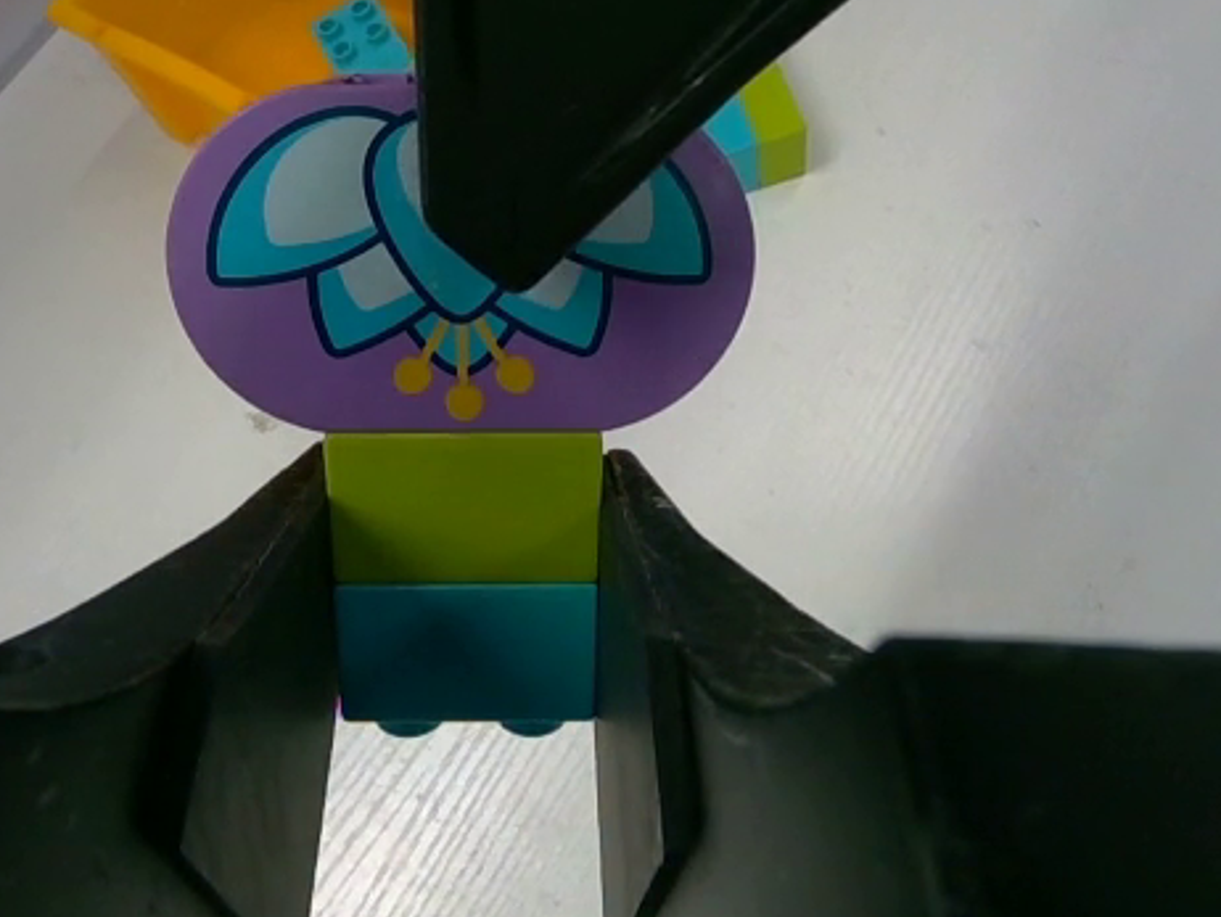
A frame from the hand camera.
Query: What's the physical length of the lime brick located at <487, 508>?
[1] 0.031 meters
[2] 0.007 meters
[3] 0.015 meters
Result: 1
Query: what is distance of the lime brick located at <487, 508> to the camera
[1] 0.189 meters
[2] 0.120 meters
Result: 2
